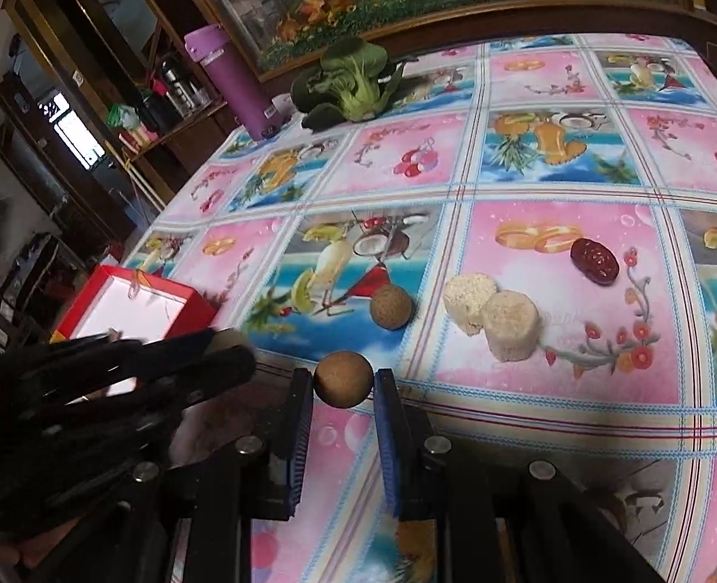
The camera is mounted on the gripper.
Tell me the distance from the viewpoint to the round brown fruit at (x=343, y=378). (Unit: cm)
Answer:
11.0
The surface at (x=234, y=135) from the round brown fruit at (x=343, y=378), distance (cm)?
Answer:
57.1
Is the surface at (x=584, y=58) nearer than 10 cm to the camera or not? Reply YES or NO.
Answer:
NO
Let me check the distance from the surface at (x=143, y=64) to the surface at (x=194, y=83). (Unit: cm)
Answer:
70.3
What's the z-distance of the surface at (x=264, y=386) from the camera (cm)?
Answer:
19.2
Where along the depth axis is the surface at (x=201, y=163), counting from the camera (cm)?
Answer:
152.0
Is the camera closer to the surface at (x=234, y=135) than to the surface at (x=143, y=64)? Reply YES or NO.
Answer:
YES
